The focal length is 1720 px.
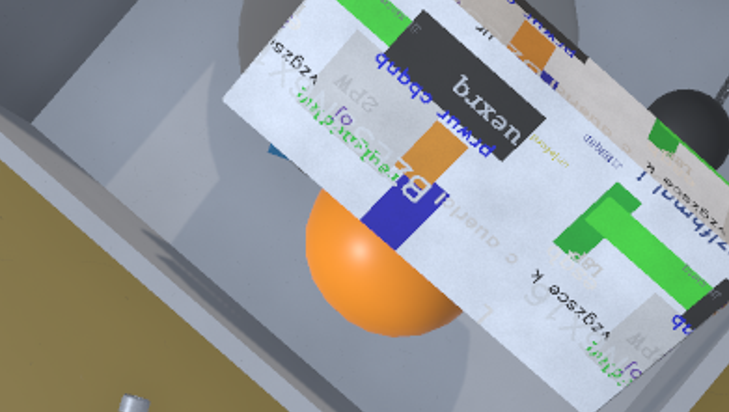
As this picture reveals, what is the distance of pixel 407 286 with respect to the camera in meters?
0.66

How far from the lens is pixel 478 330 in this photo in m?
0.76

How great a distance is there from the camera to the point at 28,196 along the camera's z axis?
2.562 ft

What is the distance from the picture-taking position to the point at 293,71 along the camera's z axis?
60.7 cm

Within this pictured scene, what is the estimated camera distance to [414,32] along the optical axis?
0.58 meters

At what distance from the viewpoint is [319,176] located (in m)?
0.62

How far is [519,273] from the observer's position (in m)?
0.61

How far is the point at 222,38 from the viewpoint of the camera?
30.67 inches
